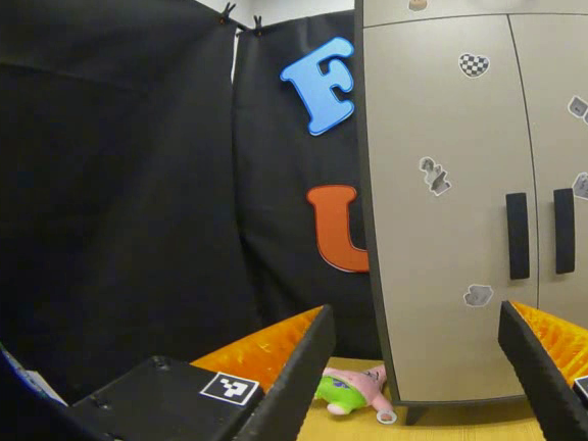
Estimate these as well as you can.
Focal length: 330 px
From this vantage point, how far off is the spot at pixel column 221, row 45 in millimetres? Leave out the unit.
976

What is the distance between the camera and the spot at pixel column 384, row 381 in millimetres? Leave out the unit.
764

How far away does the spot at pixel column 427, row 178 sit from the point where this was shot in millimetres? Leave out the unit.
435

What's the camera depth reading for the spot at pixel column 251, row 12 in millimetres? Leave out the unit.
1312

does the spot at pixel column 549, row 230 sit closer to the lens than the spot at pixel column 251, row 86 does
Answer yes or no.
yes

In the actual world, the spot at pixel column 384, row 381 is how far from the spot at pixel column 251, row 86 in millimetres? Leave out the unit.
1109

